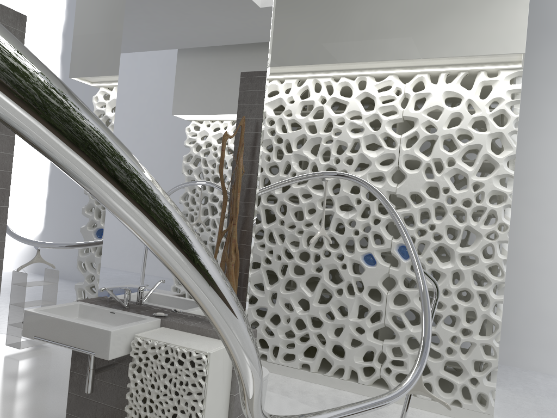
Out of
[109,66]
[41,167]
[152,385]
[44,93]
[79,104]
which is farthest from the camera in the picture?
[41,167]

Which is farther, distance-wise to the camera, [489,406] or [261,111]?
[489,406]

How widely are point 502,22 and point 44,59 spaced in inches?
365

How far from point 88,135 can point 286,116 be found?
483cm

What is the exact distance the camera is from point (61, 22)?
992cm

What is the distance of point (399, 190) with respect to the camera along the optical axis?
181 inches

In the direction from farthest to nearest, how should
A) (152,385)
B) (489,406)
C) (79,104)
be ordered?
(489,406) → (152,385) → (79,104)

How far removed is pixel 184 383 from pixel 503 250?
3.18 meters

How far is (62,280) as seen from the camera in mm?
9396

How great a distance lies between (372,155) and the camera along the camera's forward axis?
4.73 meters

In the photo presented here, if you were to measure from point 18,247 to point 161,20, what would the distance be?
875 cm

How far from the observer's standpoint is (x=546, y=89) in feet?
20.1

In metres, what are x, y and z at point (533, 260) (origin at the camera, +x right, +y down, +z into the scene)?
(3.22, 0.65, 6.09)

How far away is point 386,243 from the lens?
4617 millimetres

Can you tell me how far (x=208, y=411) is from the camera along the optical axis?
2.38 meters

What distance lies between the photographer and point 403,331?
4.51 metres

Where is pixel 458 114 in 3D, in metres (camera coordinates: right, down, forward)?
(1.65, -0.87, 4.42)

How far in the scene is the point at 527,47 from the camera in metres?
6.23

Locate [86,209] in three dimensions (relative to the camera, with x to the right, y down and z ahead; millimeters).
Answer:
(-2511, 11, 6316)

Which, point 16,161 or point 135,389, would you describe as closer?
point 135,389

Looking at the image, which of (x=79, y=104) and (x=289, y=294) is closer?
(x=79, y=104)

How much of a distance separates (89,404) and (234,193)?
1602 millimetres

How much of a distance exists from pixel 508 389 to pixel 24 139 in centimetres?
587
